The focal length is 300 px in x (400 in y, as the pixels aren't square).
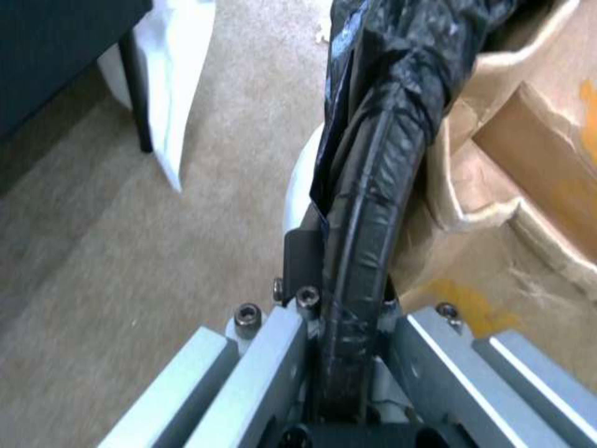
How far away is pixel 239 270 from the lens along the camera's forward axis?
1.604ft

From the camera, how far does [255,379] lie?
71 millimetres

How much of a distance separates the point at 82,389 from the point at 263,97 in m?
0.488

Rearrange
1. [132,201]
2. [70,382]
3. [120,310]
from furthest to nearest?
[132,201]
[120,310]
[70,382]

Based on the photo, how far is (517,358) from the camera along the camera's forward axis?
0.249 feet

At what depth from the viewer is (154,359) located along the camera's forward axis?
0.413 metres

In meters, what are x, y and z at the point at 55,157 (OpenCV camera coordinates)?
(-0.392, -0.081, 0.488)

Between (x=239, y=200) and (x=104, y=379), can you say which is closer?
(x=104, y=379)

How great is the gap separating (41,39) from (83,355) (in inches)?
11.20

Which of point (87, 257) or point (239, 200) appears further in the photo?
point (239, 200)

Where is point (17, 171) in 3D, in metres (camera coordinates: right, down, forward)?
(-0.432, -0.062, 0.466)

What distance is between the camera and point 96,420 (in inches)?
14.67

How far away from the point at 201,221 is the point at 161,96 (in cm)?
15.7

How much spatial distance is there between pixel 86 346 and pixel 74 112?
315 mm

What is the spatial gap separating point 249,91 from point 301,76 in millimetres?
132

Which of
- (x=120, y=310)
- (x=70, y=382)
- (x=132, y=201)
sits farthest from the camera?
(x=132, y=201)

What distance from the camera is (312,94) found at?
2.247ft

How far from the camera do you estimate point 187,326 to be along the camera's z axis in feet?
1.440

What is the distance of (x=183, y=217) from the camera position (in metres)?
0.501

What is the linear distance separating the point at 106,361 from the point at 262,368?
0.421 meters

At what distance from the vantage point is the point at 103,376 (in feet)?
1.287

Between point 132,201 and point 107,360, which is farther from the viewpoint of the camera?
point 132,201

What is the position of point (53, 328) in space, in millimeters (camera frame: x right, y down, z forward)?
(-322, 102, 399)
